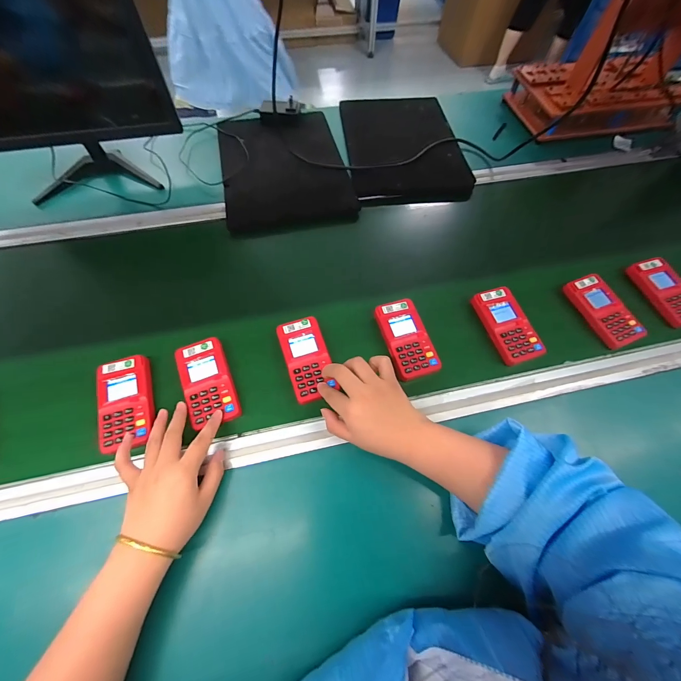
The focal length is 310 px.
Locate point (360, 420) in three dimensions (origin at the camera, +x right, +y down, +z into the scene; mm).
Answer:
(23, 91, 357)

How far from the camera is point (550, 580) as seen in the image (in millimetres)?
278

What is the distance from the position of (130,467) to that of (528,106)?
3.486 ft

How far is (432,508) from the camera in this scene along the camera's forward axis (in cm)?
37.3

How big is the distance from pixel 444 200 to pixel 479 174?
9.8 centimetres

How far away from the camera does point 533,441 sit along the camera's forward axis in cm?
33.4

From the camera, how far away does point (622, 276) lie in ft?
1.89

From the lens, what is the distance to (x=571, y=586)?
0.26 m

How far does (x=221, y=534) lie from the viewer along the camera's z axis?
36.7 cm

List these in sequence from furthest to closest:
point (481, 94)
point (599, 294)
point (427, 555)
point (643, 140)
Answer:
1. point (481, 94)
2. point (643, 140)
3. point (599, 294)
4. point (427, 555)

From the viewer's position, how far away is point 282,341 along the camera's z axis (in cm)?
45.6

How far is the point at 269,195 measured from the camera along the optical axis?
654 mm

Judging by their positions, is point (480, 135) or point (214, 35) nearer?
point (480, 135)

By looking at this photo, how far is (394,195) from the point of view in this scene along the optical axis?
0.67 m

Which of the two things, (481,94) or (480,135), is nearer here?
(480,135)

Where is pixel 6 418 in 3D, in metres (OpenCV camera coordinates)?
(-0.445, 0.104, 0.418)

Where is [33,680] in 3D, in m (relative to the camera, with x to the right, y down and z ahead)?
(-0.252, 0.280, 0.258)

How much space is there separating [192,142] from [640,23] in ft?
3.21

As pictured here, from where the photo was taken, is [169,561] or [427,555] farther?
[427,555]

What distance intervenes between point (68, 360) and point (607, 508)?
0.76 meters

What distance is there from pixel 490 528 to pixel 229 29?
220.8 centimetres

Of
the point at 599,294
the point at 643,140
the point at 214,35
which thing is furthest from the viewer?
the point at 214,35

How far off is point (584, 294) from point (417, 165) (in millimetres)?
404
